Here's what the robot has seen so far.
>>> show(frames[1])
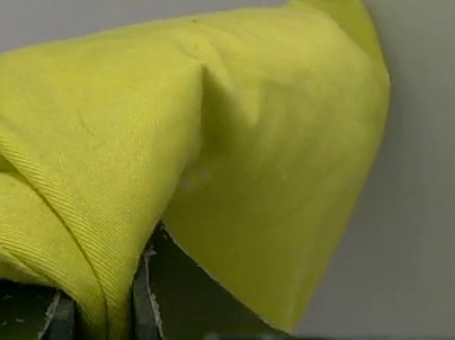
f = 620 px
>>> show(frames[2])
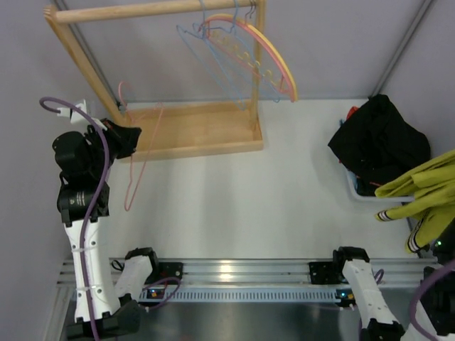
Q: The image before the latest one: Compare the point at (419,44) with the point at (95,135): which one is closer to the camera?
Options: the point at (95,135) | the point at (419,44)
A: the point at (95,135)
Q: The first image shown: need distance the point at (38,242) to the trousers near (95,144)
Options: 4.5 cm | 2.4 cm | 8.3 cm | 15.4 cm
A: 2.4 cm
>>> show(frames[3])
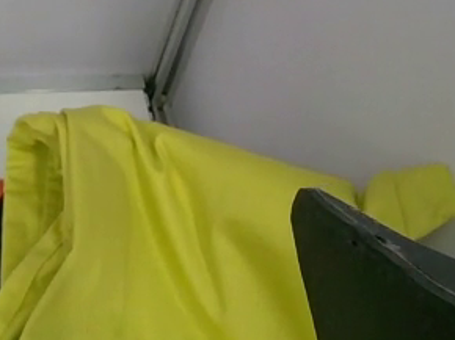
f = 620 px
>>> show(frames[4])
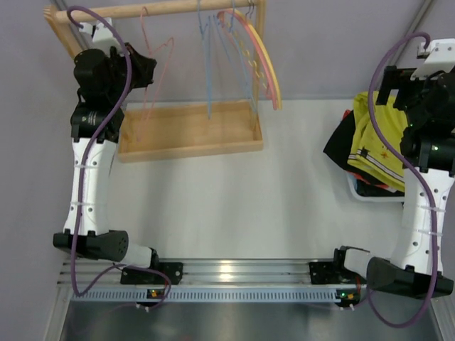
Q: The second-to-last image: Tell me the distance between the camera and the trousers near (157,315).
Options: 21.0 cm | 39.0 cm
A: 39.0 cm
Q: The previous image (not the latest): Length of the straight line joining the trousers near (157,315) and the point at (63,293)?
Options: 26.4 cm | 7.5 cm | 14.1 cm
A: 7.5 cm
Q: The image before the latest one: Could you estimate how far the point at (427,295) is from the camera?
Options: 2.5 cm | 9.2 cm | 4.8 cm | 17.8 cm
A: 9.2 cm
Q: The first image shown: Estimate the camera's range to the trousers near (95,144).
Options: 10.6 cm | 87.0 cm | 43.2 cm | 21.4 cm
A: 10.6 cm
